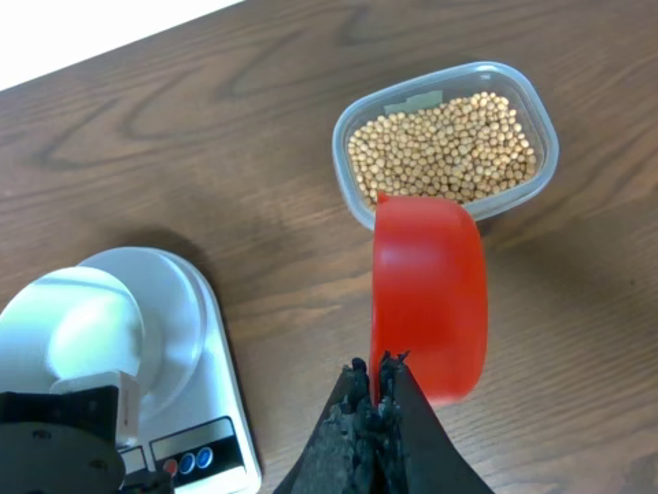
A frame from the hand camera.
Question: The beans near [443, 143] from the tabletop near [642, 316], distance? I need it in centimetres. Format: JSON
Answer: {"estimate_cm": 21.0}

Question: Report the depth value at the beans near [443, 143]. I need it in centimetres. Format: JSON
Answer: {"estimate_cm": 34.6}

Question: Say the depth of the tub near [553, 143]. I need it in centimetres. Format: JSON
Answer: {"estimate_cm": 30.5}

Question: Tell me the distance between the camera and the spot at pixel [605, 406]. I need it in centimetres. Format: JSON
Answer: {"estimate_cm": 32.2}

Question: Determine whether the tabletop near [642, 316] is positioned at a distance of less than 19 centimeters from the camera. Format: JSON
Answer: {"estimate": false}

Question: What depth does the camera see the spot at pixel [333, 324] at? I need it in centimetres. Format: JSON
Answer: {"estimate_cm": 37.5}

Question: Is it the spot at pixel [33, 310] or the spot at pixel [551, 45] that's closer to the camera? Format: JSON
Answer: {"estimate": "spot at pixel [33, 310]"}

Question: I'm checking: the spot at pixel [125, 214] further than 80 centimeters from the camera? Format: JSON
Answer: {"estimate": false}

